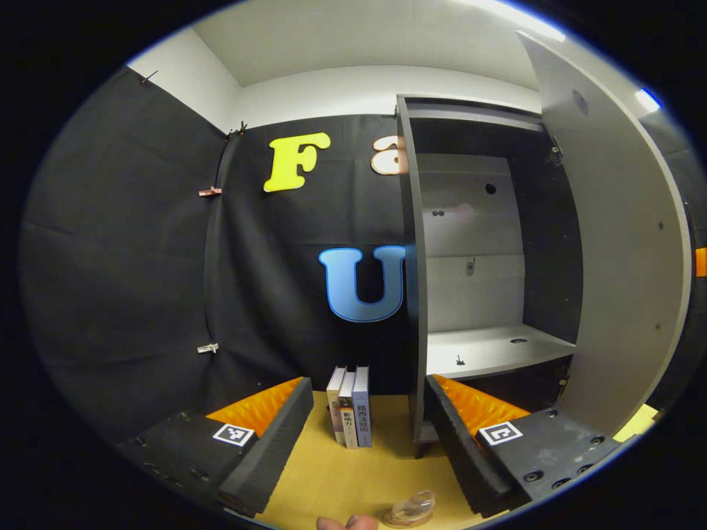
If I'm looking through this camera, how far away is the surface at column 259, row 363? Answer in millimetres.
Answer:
From the viewpoint of this photo, the surface at column 259, row 363 is 825 millimetres away.
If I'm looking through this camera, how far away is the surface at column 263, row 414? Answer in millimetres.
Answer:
From the viewpoint of this photo, the surface at column 263, row 414 is 93 millimetres away.
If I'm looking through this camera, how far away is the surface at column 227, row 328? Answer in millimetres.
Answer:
From the viewpoint of this photo, the surface at column 227, row 328 is 830 millimetres away.
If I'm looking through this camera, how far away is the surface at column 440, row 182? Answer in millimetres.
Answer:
From the viewpoint of this photo, the surface at column 440, row 182 is 625 millimetres away.
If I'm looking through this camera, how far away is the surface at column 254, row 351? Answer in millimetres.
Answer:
From the viewpoint of this photo, the surface at column 254, row 351 is 830 millimetres away.
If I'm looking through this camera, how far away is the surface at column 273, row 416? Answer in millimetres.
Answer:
From the viewpoint of this photo, the surface at column 273, row 416 is 93 millimetres away.
